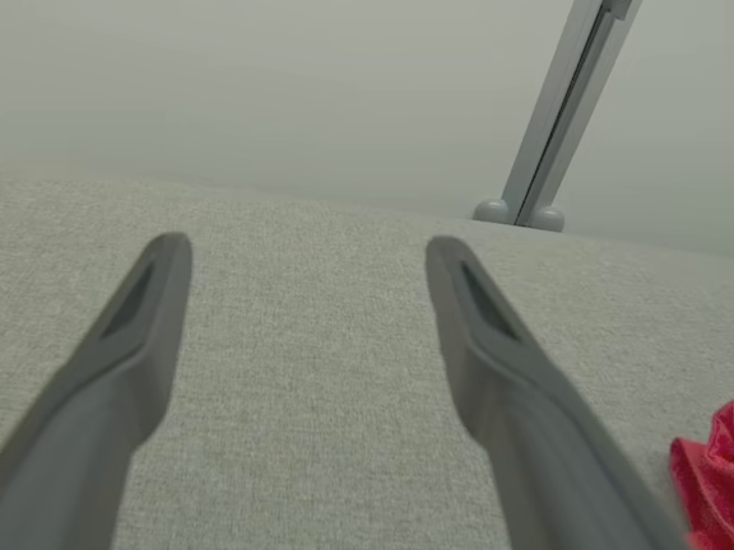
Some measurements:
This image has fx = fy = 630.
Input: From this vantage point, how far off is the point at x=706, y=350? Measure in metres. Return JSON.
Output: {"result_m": 0.354}
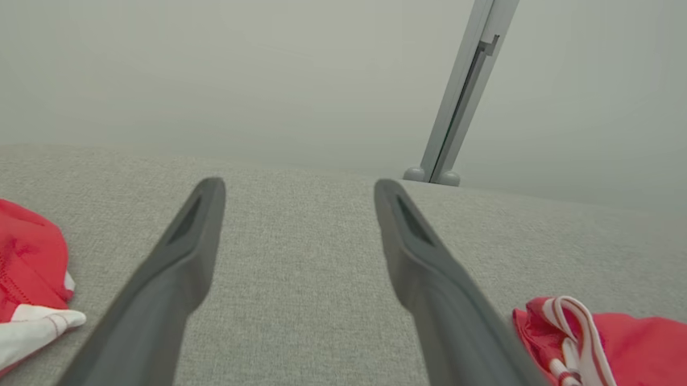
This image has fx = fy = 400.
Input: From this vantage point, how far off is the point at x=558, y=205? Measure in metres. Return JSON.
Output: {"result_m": 0.489}
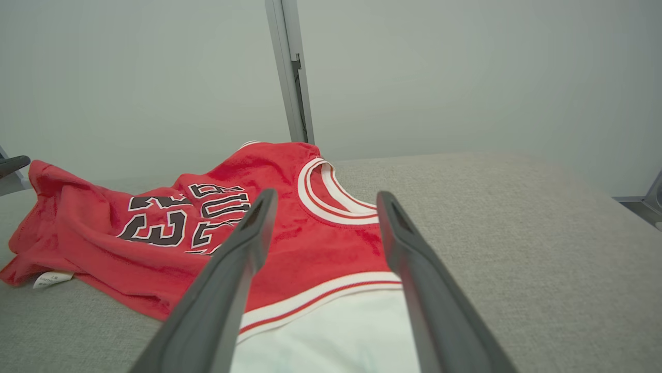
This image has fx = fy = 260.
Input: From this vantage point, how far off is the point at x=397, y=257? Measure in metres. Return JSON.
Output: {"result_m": 0.082}
